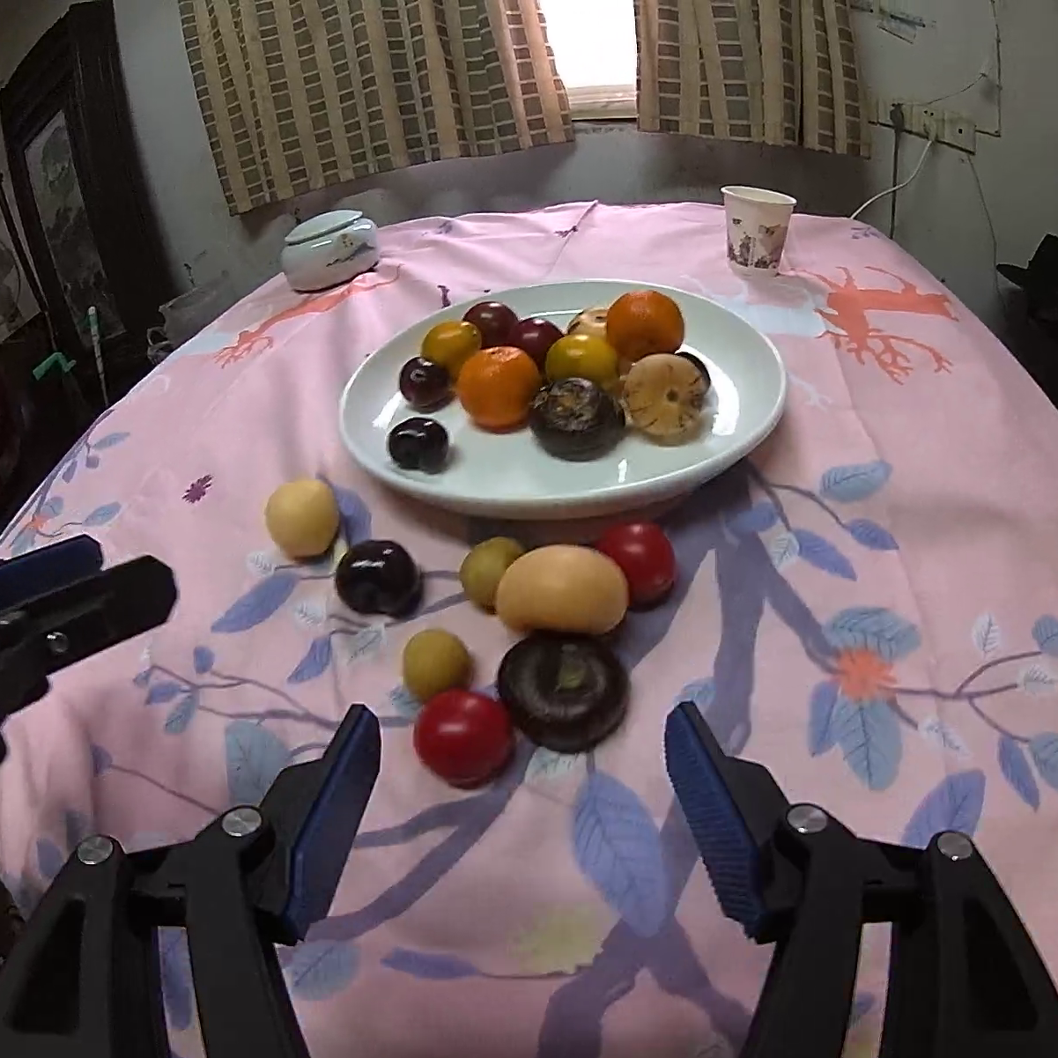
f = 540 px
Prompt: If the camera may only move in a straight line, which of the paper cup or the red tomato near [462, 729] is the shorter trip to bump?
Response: the red tomato

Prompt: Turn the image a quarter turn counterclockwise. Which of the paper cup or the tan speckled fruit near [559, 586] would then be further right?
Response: the tan speckled fruit

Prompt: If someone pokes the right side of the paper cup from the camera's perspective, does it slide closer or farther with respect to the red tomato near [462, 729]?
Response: closer

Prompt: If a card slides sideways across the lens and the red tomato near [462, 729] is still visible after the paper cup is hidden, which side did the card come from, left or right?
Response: right

